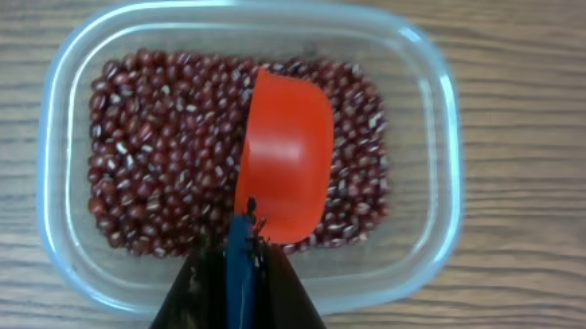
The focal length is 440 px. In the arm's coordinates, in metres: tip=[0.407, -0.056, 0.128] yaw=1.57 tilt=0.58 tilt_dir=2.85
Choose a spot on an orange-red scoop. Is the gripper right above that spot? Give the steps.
Orange-red scoop: pixel (284, 168)
Going straight down, the gripper lands at: (251, 269)
Offset right in the image ≈ 0.019 m
Offset up in the image ≈ 0.021 m
Image right, in the arm's axes = (cos(yaw), sin(yaw)) = (cos(1.57), sin(1.57)) = (0.001, 1.000)
Image up, in the arm's axes = (-sin(yaw), cos(yaw)) = (-1.000, 0.001)
Move = offset right × image right + offset up × image up = 0.019 × (0.001, 1.000) + 0.021 × (-1.000, 0.001) = (-0.021, 0.019) m
Goal = tip + move = (0.407, -0.056) + (-0.021, 0.019) = (0.386, -0.037) m
Length of the move = √((-0.021)² + 0.019²) = 0.028 m
Lined up (within 0.02 m)? 0.028 ≥ 0.02, so no
